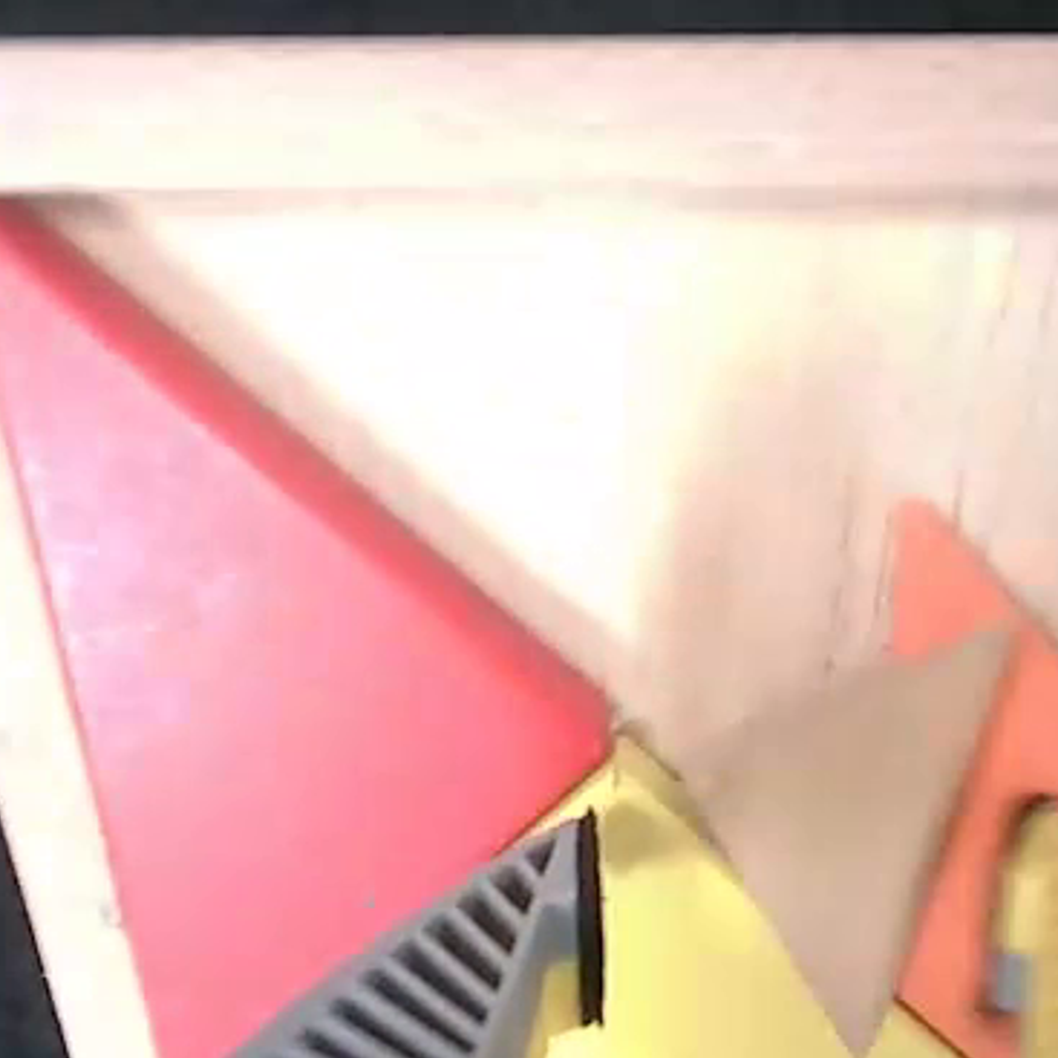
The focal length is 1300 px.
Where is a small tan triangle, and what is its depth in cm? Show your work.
Position in the image: (828, 794)
Edges: (689, 762), (938, 846)
Apparent size = √((938 − 689)² + (846 − 762)²) = 263 px
Real size ≈ 2.9 cm
Depth = focal length × real size ÷ apparent size = 1300 × 2.9 ÷ 263 = 14.3 cm
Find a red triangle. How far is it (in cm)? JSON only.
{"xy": [324, 727], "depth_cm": 13.7}
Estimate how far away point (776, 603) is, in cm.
13.9
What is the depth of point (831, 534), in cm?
13.5
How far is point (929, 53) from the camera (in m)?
0.11
